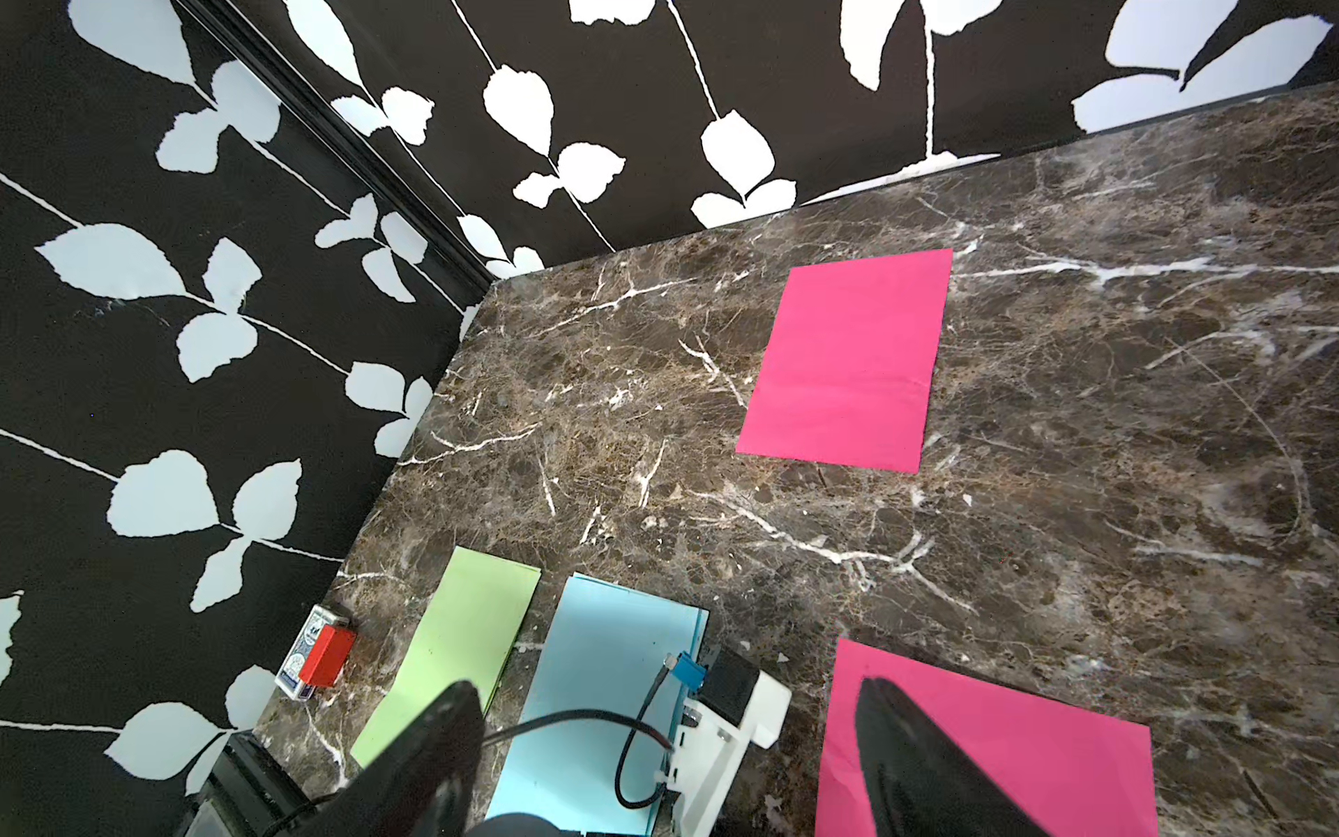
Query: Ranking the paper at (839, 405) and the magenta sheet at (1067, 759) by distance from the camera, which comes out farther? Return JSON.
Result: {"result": "paper"}
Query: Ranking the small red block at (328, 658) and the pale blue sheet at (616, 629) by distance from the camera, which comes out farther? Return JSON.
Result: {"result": "small red block"}
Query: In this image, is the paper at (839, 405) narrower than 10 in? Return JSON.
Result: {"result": true}
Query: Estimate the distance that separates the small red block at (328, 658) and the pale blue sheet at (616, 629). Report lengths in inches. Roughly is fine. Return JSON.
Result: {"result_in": 15}
